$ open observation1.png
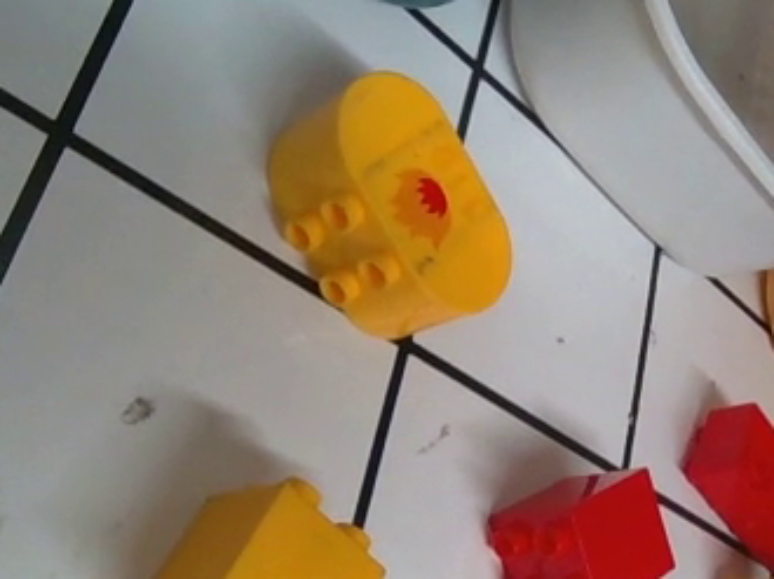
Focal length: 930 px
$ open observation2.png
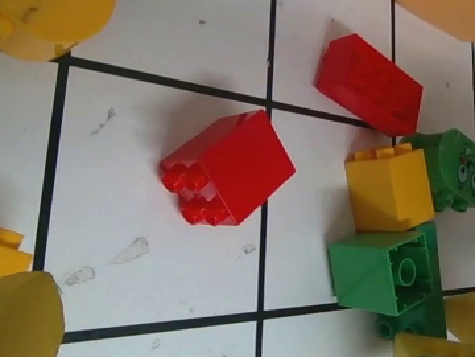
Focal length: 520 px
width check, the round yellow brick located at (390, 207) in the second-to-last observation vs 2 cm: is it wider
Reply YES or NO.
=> YES
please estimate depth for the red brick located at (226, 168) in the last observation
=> The distance between the camera and the red brick located at (226, 168) in the last observation comes out to 20.3 cm.
